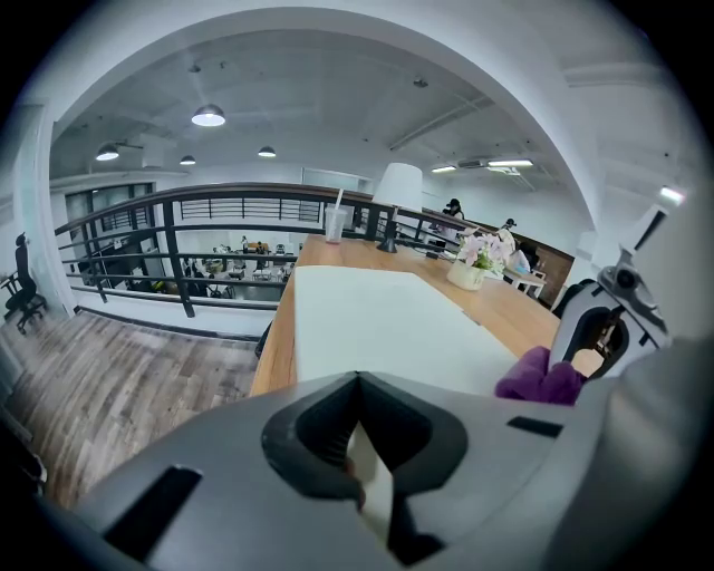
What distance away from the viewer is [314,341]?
0.15m

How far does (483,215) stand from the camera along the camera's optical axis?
4.53m

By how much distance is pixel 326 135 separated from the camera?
403.1 centimetres

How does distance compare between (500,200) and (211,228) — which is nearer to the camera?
(211,228)

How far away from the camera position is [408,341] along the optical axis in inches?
6.20

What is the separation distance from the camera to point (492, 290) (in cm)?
55.1

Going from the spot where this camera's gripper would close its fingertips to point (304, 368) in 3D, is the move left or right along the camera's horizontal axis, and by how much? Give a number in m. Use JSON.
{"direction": "left", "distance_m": 0.051}

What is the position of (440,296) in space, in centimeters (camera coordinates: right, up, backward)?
(14.3, -1.7, -26.8)

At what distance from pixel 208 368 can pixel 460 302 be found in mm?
1343

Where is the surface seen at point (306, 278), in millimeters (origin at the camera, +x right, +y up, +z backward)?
(-75, 12, -250)

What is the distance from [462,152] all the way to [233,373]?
6633 millimetres

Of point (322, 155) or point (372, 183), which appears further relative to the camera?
point (372, 183)

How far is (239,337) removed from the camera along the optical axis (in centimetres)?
102.7

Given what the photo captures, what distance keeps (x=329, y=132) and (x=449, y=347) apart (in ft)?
19.94

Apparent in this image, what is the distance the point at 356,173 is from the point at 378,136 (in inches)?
55.00

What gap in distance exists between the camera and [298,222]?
5.24 metres

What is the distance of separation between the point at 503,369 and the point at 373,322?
0.16 meters

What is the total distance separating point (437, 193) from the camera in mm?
5761

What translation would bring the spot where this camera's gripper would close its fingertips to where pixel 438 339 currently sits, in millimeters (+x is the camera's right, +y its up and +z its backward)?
(81, -4, -56)

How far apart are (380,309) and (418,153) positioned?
263.57 inches

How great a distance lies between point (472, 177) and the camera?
4.62m

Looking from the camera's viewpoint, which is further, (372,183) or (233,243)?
(372,183)

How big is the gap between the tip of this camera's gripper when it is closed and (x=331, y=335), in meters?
0.06

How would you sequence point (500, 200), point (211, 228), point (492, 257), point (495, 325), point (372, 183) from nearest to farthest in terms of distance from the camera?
point (495, 325) < point (492, 257) < point (211, 228) < point (500, 200) < point (372, 183)

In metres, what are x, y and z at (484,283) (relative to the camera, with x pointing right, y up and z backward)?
(0.537, 0.009, -0.602)

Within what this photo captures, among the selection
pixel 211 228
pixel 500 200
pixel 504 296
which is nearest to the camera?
pixel 504 296

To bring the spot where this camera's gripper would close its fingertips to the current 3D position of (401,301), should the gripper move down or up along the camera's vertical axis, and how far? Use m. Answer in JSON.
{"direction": "up", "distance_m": 0.032}
